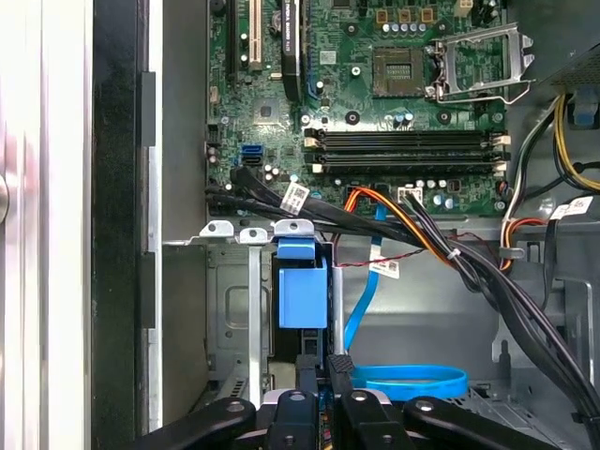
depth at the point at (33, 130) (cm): 33.3
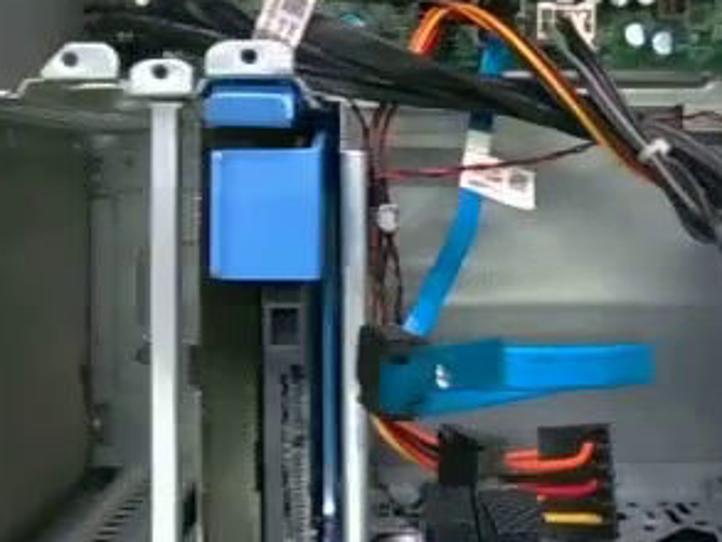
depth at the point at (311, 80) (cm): 27.5
